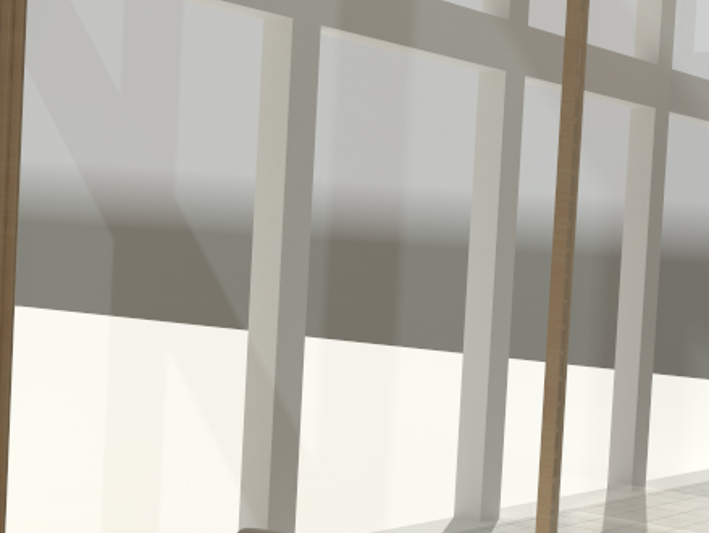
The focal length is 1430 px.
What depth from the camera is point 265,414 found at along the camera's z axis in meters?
4.88

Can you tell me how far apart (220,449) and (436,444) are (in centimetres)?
95

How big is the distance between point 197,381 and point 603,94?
6.16 ft

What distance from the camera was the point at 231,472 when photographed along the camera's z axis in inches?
196

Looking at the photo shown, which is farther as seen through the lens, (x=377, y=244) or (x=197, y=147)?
(x=197, y=147)

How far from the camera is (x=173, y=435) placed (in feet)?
17.0

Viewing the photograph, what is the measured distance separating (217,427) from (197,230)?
2.26ft

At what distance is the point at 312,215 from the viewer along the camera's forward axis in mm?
4761

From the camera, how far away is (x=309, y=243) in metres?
4.77

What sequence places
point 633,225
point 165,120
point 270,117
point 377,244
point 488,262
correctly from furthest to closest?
point 165,120
point 270,117
point 377,244
point 488,262
point 633,225

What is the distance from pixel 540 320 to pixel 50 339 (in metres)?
2.25

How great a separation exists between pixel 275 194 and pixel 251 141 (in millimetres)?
217

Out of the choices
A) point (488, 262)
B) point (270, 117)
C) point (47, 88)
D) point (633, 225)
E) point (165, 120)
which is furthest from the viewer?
point (47, 88)

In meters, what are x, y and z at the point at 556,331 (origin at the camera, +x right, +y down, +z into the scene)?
(0.58, 0.19, 4.08)

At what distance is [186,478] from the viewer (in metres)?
5.13

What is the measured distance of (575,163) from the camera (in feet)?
13.3

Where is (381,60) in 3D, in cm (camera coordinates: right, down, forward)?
(9, -65, 458)

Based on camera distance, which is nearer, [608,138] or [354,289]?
[608,138]

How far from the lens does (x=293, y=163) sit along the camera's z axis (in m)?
4.82

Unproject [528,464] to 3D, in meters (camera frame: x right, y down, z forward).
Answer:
(0.51, 0.58, 4.17)

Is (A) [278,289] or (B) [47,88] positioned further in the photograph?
(B) [47,88]

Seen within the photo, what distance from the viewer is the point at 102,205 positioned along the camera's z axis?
17.9ft

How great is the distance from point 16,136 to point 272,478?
1841mm
